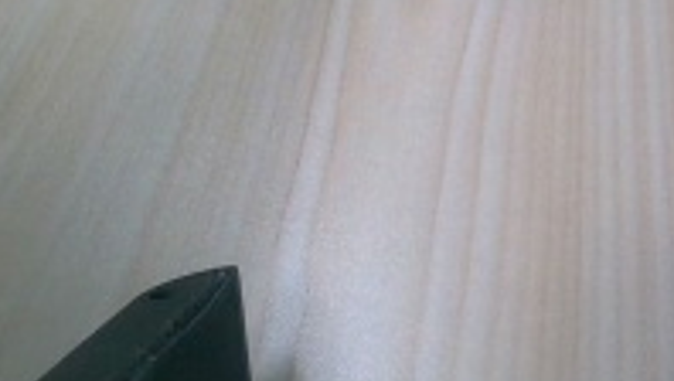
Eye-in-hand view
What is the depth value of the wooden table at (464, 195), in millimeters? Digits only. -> 120
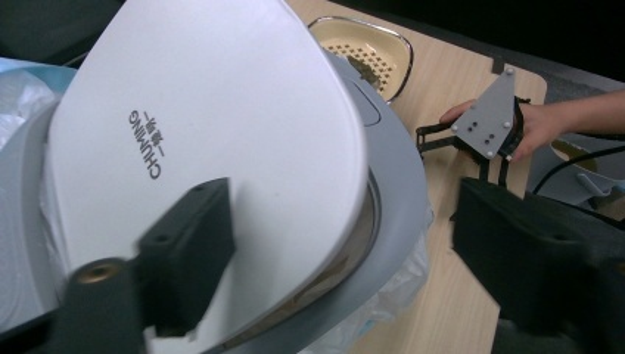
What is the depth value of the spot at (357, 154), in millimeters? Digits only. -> 87
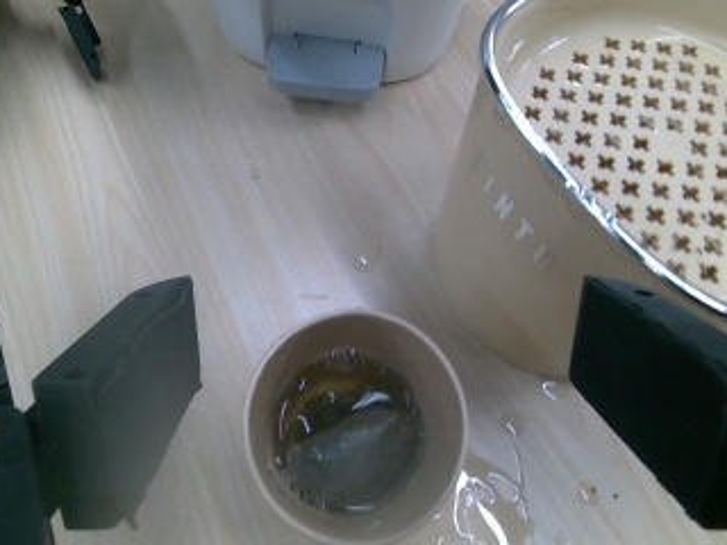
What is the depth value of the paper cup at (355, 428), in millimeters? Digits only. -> 193
